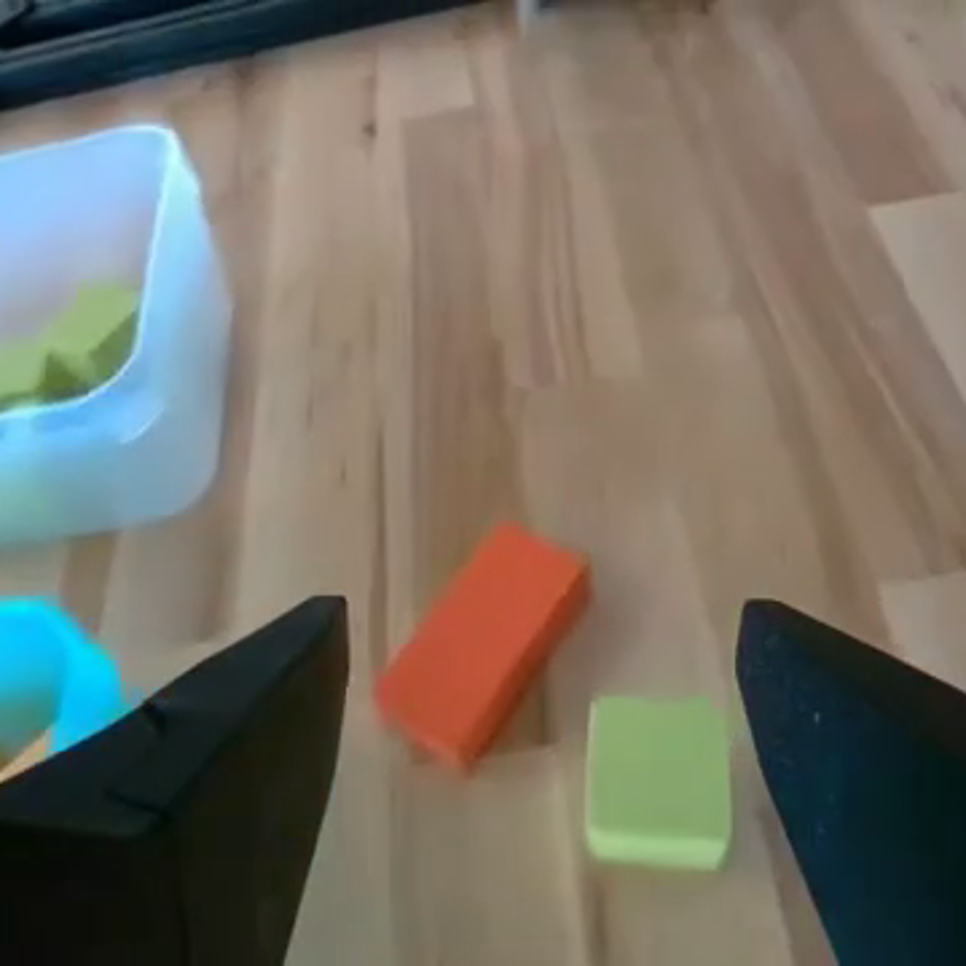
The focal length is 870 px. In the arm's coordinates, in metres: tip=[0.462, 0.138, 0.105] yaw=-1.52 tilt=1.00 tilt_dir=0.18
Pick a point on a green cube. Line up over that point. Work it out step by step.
Green cube: pixel (656, 809)
Going straight down, the gripper lands at: (622, 833)
Gap right in the image ≈ 0.008 m
Gap up in the image ≈ 0.005 m
Image right, in the arm's axes = (cos(yaw), sin(yaw)) = (cos(-1.52), sin(-1.52)) = (0.051, -0.999)
Image up, in the arm's axes = (-sin(yaw), cos(yaw)) = (0.999, 0.051)
Move = gap right · image right + gap up · image up = 0.008 · (0.051, -0.999) + 0.005 · (0.999, 0.051) = (0.005, -0.008) m
New position = tip + move = (0.462, 0.138) + (0.005, -0.008) = (0.467, 0.130) m
Distance to move = √(0.005² + (-0.008)²) = 0.009 m
Lined up to begin with (within 0.02 m)? 0.009 < 0.02, so yes
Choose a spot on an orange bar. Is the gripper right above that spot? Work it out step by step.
Orange bar: pixel (508, 607)
Going straight down, the gripper lands at: (622, 833)
Gap right in the image ≈ -0.024 m
Gap up in the image ≈ 0.062 m
Image right, in the arm's axes = (cos(yaw), sin(yaw)) = (cos(-1.52), sin(-1.52)) = (0.051, -0.999)
Image up, in the arm's axes = (-sin(yaw), cos(yaw)) = (0.999, 0.051)
Move = gap right · image right + gap up · image up = -0.024 · (0.051, -0.999) + 0.062 · (0.999, 0.051) = (0.061, 0.027) m
New position = tip + move = (0.462, 0.138) + (0.061, 0.027) = (0.523, 0.165) m
Distance to move = √(0.061² + 0.027²) = 0.067 m
Lined up (within 0.02 m)? 0.067 ≥ 0.02, so no
